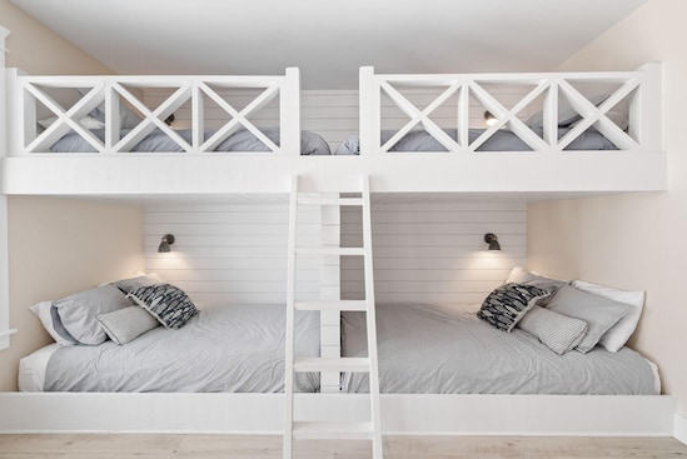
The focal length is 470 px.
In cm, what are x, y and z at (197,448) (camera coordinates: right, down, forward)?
(-76, 113, 241)

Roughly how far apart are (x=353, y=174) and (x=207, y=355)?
1318 millimetres

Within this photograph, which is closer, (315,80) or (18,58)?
(18,58)

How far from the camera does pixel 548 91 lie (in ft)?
8.59

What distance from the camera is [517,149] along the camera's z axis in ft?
8.51

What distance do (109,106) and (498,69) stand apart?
2946 millimetres

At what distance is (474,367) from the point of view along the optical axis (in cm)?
258

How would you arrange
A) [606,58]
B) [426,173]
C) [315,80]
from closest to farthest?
[426,173] → [606,58] → [315,80]

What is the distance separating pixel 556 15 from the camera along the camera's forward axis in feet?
9.50

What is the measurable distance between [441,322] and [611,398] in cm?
115

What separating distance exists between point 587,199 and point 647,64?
3.39 feet

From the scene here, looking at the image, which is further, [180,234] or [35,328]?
[180,234]

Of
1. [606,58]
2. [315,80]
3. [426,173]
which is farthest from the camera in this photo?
[315,80]

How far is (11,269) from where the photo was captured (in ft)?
8.73

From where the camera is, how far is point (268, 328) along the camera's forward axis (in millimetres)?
3152

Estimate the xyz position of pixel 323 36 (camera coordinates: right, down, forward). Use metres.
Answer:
(-0.14, -1.33, 3.19)

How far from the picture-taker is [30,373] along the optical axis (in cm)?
264

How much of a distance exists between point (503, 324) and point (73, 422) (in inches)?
106

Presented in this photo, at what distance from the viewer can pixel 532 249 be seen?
13.9ft

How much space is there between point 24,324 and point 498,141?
9.77 ft

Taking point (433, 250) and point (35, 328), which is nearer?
point (35, 328)

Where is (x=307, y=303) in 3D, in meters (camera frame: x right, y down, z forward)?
(-0.18, 0.36, 2.28)

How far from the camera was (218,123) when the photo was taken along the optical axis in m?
4.31
